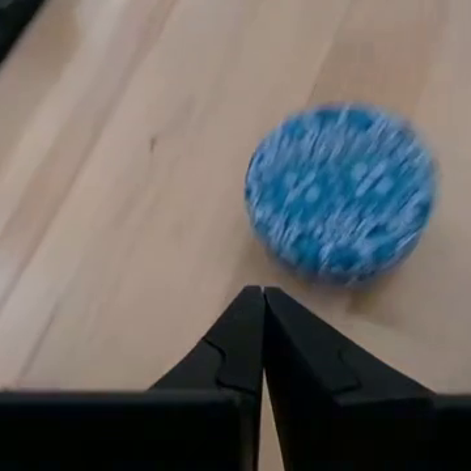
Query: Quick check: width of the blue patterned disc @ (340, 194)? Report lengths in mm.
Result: 61
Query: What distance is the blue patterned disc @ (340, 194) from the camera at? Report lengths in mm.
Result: 137
